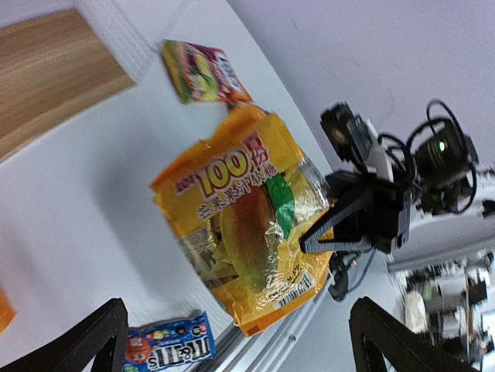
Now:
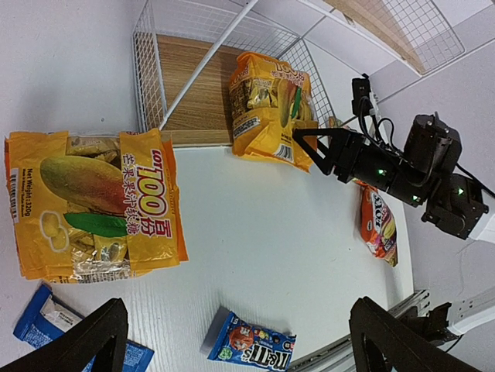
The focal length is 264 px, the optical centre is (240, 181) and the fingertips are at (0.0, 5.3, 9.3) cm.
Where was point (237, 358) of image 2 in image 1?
[145, 370]
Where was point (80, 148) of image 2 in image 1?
out of view
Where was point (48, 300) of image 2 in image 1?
out of view
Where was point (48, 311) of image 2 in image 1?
out of view
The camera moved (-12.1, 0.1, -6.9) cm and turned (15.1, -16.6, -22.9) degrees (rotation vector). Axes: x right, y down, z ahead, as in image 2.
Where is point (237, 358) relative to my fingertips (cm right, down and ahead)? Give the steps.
In image 1: (145, 370)
Lens distortion: too large to triangulate
Estimated depth ≈ 26.6 cm
Right of the camera ≈ -0.4 cm
Down from the camera ≈ 21.0 cm
From the fingertips = (right, down, depth) − fingertips = (-0.4, 21.0, 26.6) − (0.0, 5.3, 9.3) = (-0.4, 15.7, 17.3) cm
Would closing now pinch that exact spot? no
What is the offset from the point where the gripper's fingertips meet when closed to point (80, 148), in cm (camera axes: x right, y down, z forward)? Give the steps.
In image 1: out of view, so can't triangulate
Estimated depth ≈ 19.9 cm
Right of the camera ≈ -13.8 cm
Down from the camera ≈ -2.9 cm
From the fingertips = (right, down, depth) − fingertips = (-13.8, -2.9, 19.9) − (0.0, 5.3, 9.3) = (-13.8, -8.2, 10.6) cm
Would closing now pinch that exact spot? no
